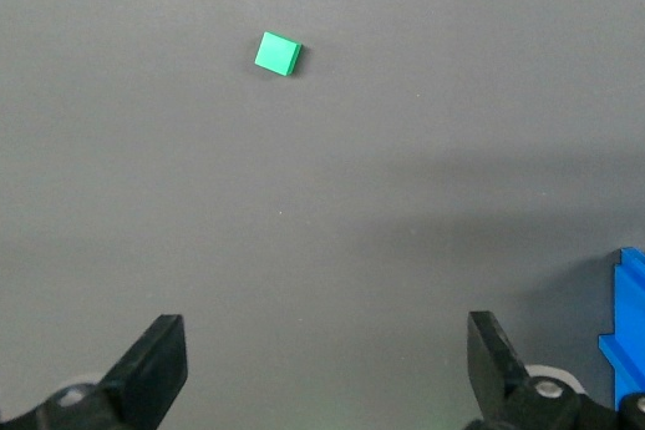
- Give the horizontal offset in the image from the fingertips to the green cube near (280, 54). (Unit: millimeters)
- 71 mm to the left, roughly.
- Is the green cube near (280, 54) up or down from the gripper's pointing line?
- You'd move up.
